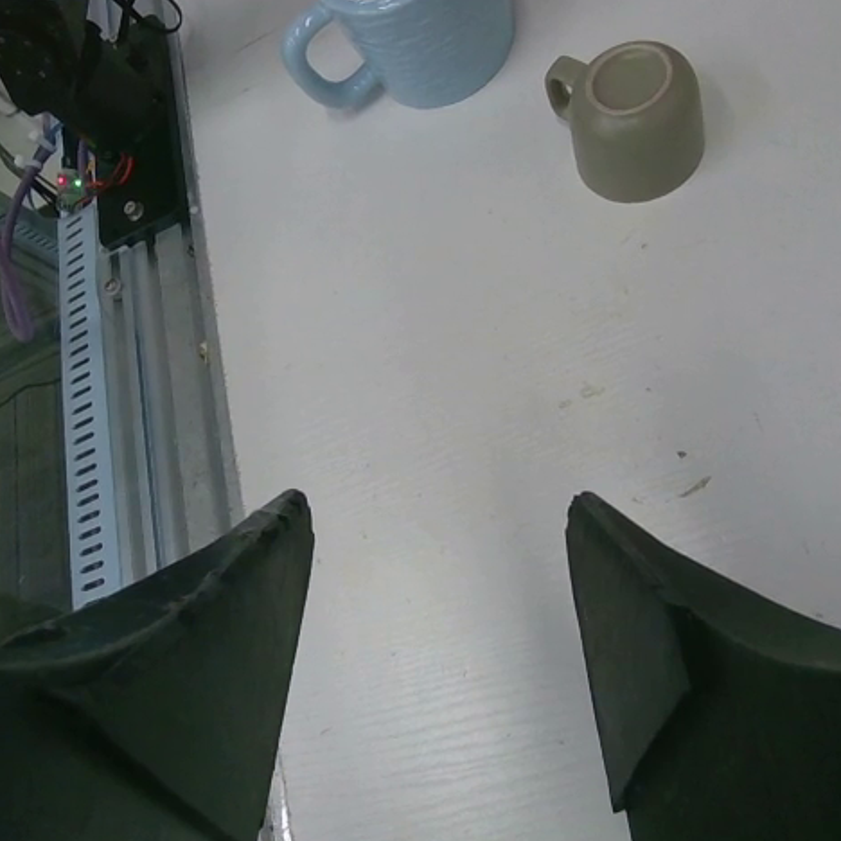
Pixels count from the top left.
**How far is the taupe cup located at (629, 105) laterally from where the fingertips are?**
0.086 metres right

**How far is the light blue mug located at (430, 42) laterally from where the fingertips are?**
0.008 metres left

**how much further does the gripper need to advance to be level with the taupe cup located at (629, 105)**
0.238 metres

